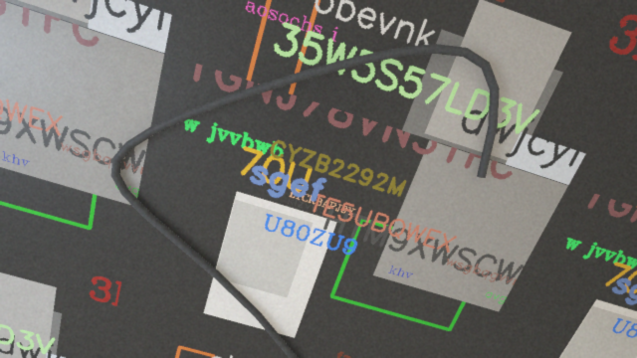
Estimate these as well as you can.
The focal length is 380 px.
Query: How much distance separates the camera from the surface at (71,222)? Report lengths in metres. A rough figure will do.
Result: 0.21 m
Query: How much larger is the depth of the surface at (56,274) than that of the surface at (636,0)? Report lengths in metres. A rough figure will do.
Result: 0.05 m
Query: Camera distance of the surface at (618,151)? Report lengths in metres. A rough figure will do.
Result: 0.19 m
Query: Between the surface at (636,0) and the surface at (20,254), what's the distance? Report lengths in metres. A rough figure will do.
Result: 0.34 m
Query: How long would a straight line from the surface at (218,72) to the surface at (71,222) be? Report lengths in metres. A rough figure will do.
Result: 0.12 m
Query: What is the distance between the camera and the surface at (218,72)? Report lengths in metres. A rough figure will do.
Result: 0.18 m
